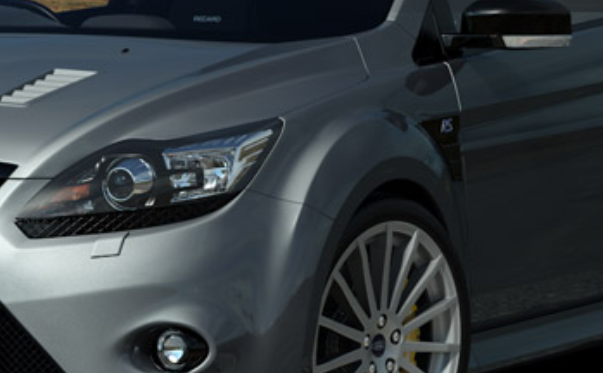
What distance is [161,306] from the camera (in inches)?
174

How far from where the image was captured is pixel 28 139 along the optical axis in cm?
455

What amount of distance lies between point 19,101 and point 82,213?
0.44m

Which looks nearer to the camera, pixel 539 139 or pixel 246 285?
pixel 246 285

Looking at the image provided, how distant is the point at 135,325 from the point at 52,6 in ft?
6.01

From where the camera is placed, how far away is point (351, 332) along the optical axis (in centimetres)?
488

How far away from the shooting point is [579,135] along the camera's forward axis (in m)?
5.88

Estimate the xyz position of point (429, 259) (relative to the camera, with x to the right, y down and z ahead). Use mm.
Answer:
(342, 196, 5178)

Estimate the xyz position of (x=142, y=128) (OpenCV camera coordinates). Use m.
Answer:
(-0.38, -0.14, 4.60)

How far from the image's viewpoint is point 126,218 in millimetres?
4469

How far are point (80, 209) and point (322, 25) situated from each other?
1168 mm

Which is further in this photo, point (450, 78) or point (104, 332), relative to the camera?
point (450, 78)

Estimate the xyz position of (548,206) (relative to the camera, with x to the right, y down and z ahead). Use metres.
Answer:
(0.73, 0.06, 5.74)

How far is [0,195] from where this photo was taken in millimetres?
4457

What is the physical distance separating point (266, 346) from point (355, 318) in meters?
0.43

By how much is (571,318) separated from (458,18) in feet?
3.37

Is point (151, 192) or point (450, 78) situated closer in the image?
point (151, 192)

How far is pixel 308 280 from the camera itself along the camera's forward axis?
463 cm

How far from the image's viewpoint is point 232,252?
4483mm

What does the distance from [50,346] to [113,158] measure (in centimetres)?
47

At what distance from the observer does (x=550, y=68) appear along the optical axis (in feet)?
19.2
